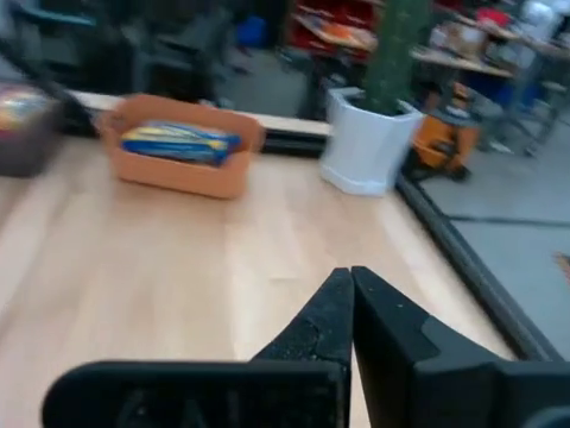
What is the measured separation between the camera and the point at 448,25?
3.28 meters

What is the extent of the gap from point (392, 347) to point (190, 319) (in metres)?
0.33

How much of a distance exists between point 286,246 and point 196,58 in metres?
0.32

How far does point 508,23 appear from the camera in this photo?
359.2 cm

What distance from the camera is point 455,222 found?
2.25 meters

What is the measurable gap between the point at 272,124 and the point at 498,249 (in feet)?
6.04

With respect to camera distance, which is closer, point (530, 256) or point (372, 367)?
point (372, 367)

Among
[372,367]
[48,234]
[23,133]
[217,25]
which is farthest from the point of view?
[217,25]

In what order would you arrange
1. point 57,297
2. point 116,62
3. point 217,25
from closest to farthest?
point 57,297
point 217,25
point 116,62

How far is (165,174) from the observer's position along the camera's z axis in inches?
20.29

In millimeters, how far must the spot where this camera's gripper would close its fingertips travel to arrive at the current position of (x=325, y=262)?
365

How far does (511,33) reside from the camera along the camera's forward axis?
3.21 m

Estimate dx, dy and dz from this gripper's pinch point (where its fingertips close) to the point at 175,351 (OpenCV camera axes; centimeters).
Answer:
(-11.2, 10.0, 22.9)

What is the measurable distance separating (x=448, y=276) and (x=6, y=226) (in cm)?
51.9

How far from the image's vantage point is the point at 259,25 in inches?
165.65

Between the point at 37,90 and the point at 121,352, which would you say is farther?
the point at 37,90

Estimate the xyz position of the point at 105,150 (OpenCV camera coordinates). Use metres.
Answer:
(-0.270, -0.096, 0.594)

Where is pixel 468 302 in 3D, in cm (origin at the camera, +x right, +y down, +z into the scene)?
(22.4, 10.8, 45.1)

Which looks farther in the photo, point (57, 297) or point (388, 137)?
point (388, 137)

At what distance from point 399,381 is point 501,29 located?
433.7cm

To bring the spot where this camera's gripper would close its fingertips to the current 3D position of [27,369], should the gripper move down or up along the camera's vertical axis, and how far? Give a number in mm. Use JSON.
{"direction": "down", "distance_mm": 100}

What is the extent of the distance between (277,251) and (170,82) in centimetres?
31.9

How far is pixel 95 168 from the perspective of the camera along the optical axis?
0.55m

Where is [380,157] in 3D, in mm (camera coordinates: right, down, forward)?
(147, -86, 580)

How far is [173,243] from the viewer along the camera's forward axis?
44.9 cm

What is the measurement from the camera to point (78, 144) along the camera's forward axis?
0.59m

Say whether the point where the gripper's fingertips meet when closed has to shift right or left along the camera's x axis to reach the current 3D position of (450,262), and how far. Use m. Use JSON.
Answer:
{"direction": "right", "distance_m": 0.209}
